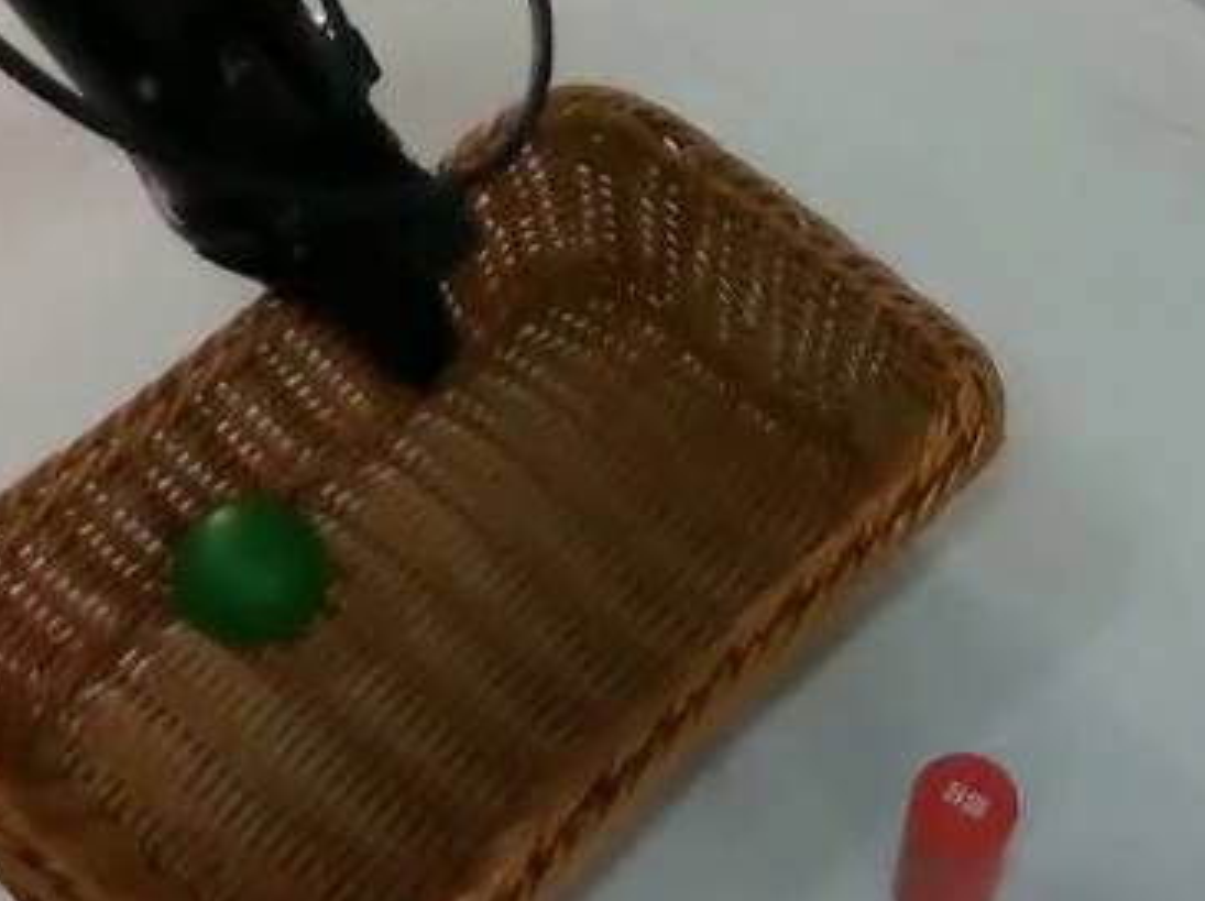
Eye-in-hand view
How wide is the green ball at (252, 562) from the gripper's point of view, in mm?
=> 45 mm
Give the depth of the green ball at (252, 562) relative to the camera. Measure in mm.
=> 595 mm
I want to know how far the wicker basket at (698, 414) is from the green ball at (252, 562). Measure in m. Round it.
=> 0.16 m
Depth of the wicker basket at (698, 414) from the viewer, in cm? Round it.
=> 68 cm
